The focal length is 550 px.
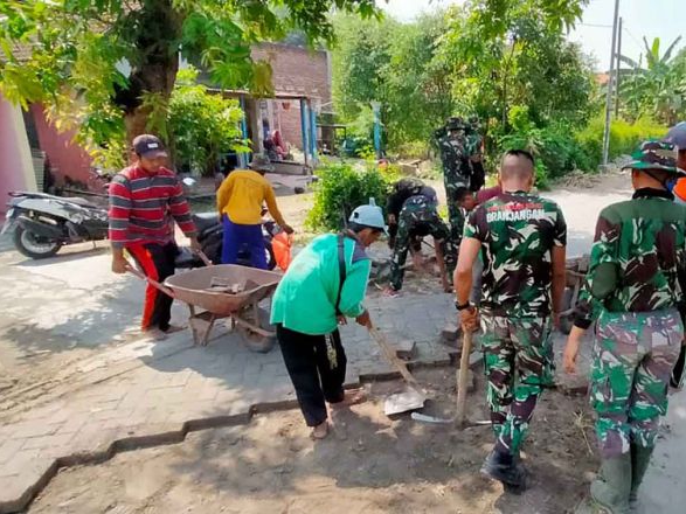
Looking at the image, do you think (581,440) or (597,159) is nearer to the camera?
(581,440)

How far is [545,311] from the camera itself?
8.96 feet

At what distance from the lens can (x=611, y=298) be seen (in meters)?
2.44

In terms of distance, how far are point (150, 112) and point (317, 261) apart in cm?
328

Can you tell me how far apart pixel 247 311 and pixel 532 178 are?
10.1ft

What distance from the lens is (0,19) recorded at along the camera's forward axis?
4.47m

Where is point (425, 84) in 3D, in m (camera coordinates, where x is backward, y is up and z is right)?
(-17.40, 5.41, 2.60)

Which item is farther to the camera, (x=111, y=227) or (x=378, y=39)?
(x=378, y=39)

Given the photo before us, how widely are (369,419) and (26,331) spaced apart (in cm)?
375

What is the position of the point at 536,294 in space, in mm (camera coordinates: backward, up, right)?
(-2704, -184, 940)

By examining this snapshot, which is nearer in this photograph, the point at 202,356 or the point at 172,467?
the point at 172,467

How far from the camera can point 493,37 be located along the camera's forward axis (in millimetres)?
5940

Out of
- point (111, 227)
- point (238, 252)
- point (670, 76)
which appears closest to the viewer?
point (111, 227)

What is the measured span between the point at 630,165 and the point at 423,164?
16993 mm

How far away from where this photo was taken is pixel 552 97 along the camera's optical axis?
14.7 meters

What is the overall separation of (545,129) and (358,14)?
1053 cm

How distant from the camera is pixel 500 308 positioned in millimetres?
2745

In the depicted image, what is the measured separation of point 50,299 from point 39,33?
9.73 ft

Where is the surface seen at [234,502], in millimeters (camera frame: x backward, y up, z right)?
(-2864, -1282, -567)

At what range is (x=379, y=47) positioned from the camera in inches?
851

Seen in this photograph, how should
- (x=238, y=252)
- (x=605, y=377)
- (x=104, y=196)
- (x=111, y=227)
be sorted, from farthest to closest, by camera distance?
1. (x=104, y=196)
2. (x=238, y=252)
3. (x=111, y=227)
4. (x=605, y=377)

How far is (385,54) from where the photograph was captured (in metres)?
21.2

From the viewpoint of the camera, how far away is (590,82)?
15.3 m
